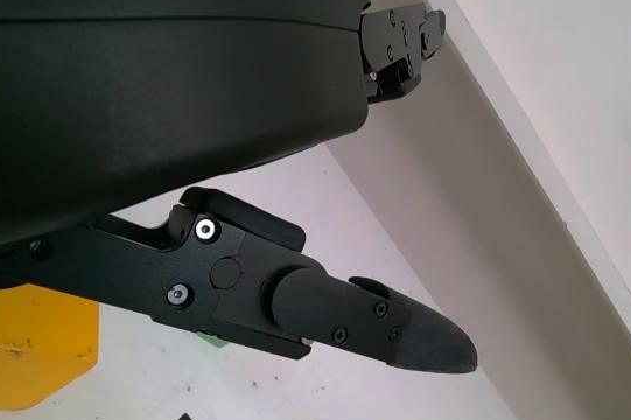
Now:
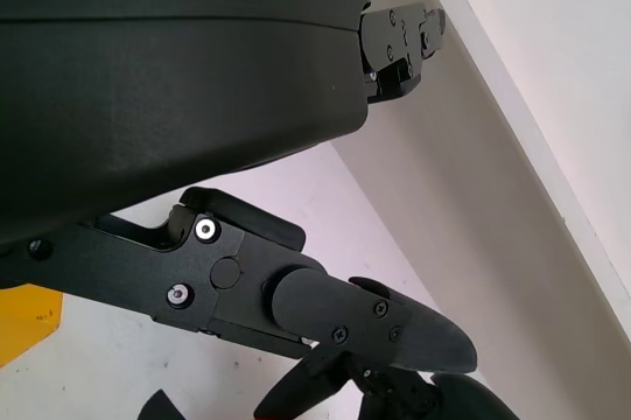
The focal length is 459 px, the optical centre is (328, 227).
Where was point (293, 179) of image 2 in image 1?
[297, 196]
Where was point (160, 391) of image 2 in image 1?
[185, 415]
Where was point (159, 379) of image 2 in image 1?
[183, 403]
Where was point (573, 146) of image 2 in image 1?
[570, 154]
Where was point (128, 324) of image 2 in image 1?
[151, 351]
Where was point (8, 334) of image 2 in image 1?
[50, 371]
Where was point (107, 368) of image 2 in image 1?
[135, 395]
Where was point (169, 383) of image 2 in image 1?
[193, 406]
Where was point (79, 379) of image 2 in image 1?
[110, 408]
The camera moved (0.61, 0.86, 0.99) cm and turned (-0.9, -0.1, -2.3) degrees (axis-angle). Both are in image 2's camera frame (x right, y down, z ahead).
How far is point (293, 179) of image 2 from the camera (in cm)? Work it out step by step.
Same point in image 1: (297, 196)
Lens distortion: small
Corrected for the turn = (297, 196) rotated by (0.9, 0.1, 2.3) degrees = (299, 188)
Shift in y = 188 - 179 = 9 px, too small to triangulate
Estimated depth ~ 50.4 cm
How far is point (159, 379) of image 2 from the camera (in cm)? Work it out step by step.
Same point in image 1: (183, 403)
Lens distortion: small
Corrected for the turn = (183, 403) rotated by (0.9, 0.1, 2.3) degrees = (178, 389)
Shift in x = 178 - 159 = 19 px
Pixels from centre = 178 - 328 = -150 px
Depth = (focal length * move right - pixels from centre * move ahead) / shift = (459 * 0.61 - (-150) * 0.99) / 19 = (279.99 - (-148.5)) / 19 = 428.49 / 19 = 22.6 cm
